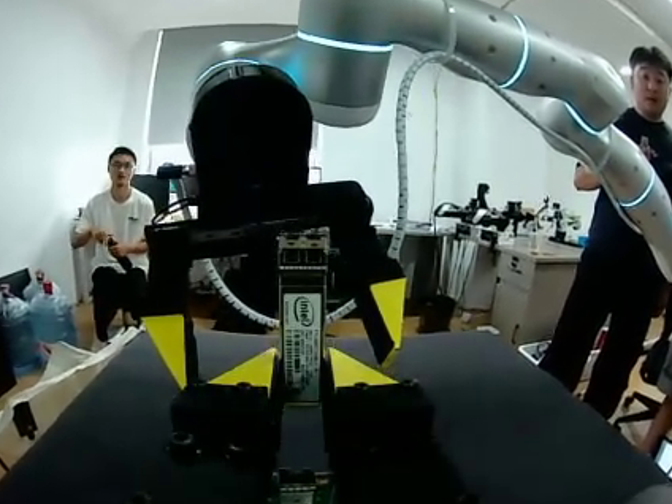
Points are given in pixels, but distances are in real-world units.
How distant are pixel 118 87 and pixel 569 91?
3.40 m

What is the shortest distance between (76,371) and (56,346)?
23.19 inches

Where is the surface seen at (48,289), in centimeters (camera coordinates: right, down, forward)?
(-153.9, 24.3, 130.3)

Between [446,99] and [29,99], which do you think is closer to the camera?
[29,99]

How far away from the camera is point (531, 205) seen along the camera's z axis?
9.385 feet

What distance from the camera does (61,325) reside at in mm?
1290

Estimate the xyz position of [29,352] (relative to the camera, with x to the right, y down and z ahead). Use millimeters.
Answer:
(-1636, 606, 1179)

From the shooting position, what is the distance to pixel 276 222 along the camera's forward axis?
0.637 ft

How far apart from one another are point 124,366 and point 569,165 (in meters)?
3.56

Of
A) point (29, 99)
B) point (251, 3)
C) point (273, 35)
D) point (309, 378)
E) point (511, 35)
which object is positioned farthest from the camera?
point (273, 35)

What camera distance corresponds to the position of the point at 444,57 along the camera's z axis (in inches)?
11.09

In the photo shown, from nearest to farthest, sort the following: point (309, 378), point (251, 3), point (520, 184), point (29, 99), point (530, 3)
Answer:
point (309, 378) < point (29, 99) < point (530, 3) < point (251, 3) < point (520, 184)

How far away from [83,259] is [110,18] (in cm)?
218.6

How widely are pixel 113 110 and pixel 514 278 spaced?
136.97 inches

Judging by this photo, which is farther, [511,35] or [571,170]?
[571,170]

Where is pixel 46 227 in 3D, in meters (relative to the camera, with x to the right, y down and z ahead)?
(-2.054, -0.132, 1.720)

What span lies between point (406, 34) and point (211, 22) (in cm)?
314.2

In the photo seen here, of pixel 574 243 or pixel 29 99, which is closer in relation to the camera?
pixel 29 99

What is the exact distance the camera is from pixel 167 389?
375mm

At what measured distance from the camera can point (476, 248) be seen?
2.27 metres

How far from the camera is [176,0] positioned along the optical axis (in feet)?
6.37

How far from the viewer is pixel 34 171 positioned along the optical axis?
1.51 meters

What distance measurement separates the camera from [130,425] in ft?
0.94
